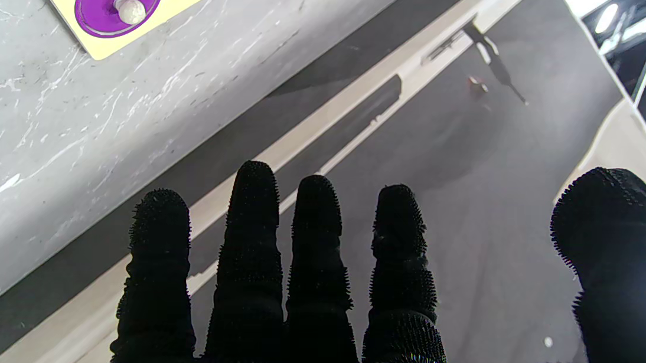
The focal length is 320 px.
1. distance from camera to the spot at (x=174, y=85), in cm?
28.5 cm
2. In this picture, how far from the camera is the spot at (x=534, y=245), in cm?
74.5 cm
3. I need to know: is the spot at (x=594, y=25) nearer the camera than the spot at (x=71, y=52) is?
No
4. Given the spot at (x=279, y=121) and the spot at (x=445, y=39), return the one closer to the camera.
The spot at (x=279, y=121)
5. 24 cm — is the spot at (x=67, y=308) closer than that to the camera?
No
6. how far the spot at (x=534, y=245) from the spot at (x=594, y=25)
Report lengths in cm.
409.1 cm
